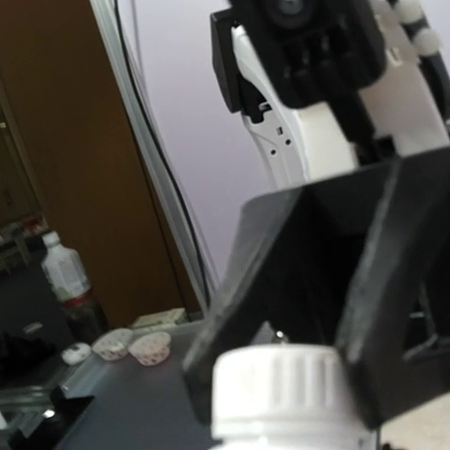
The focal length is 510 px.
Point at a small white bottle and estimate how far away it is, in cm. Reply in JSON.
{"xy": [61, 264], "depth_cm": 90.7}
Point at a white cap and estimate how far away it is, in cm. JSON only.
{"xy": [280, 390], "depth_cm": 8.1}
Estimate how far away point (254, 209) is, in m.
0.156
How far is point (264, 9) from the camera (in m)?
0.139
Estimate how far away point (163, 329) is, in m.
0.902
